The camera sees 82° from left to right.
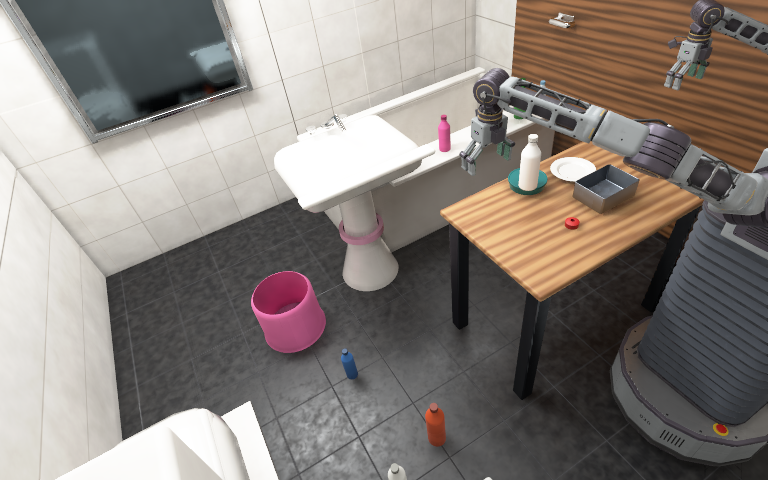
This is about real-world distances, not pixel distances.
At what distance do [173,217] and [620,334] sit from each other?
286.9 centimetres

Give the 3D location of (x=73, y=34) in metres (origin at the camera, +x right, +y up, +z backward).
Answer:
(-1.569, 1.039, -2.228)

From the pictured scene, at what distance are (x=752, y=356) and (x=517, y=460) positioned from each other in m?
0.955

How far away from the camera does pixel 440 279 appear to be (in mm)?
2668

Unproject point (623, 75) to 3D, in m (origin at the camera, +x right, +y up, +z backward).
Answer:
(1.341, 0.921, -2.468)

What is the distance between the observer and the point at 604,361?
215.0cm

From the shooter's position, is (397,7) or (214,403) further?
(397,7)

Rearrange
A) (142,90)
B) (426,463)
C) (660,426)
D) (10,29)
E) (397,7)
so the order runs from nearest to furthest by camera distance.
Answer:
(660,426) → (426,463) → (10,29) → (142,90) → (397,7)

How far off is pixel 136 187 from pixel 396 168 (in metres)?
1.829

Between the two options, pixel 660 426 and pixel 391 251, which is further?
pixel 391 251

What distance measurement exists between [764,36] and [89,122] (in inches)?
122.10

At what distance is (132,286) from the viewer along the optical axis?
2.969 meters

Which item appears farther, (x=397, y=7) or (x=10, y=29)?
(x=397, y=7)

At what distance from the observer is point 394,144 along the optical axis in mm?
2148

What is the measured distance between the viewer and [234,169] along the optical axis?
310.2 cm

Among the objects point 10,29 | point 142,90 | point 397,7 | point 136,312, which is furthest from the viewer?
point 397,7

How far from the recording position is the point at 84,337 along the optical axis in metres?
2.297

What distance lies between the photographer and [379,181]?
6.886 feet

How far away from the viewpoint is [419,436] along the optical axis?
199.9cm

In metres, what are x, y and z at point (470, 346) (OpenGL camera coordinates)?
(0.452, -0.557, -2.305)

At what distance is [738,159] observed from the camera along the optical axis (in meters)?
2.129

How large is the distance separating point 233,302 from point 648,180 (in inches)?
91.60

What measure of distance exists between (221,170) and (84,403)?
1.641 meters
